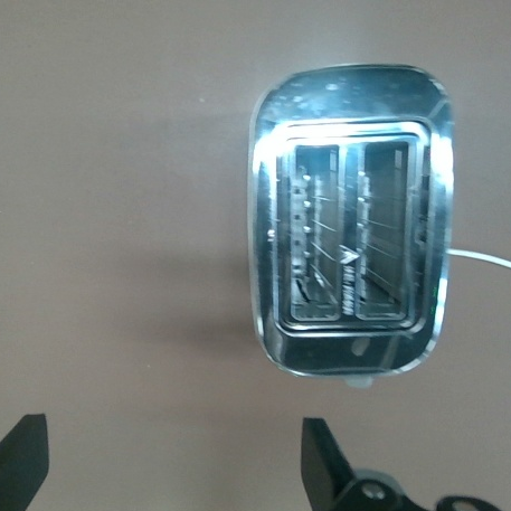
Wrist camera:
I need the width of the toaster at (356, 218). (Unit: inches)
6.2 in
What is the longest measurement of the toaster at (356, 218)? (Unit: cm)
25.0 cm
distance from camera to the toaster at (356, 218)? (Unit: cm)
34.1 cm
